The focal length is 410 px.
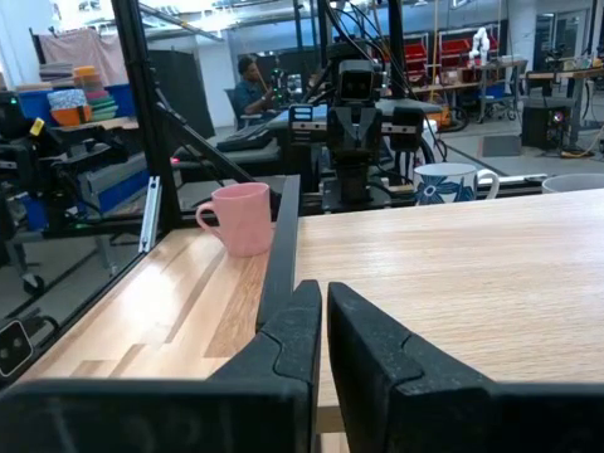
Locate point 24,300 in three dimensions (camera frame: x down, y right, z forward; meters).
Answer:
(0.485, -1.827, 2.606)

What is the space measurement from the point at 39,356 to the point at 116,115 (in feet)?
9.079

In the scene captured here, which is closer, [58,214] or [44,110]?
[58,214]

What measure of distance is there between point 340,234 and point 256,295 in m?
0.286

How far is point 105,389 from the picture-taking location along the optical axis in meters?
0.034

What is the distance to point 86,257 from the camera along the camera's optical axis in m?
3.220

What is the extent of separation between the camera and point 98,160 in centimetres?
87.4

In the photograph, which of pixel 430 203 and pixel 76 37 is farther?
pixel 76 37

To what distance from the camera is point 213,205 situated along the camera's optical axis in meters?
0.647

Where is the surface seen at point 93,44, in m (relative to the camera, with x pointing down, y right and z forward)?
(-1.421, -1.629, 3.131)

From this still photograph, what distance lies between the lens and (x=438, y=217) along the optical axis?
0.298 meters

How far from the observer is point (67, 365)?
436mm

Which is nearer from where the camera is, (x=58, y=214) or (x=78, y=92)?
(x=58, y=214)

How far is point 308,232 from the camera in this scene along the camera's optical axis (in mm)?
300

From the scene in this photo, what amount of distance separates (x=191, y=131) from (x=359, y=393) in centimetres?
76.0

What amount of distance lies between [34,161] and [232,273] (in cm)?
47.0

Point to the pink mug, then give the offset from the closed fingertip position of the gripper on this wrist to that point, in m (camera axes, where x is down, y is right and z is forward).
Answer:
(244, 218), offset (-0.032, -0.094, 0.511)

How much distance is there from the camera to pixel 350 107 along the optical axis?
2.035 ft
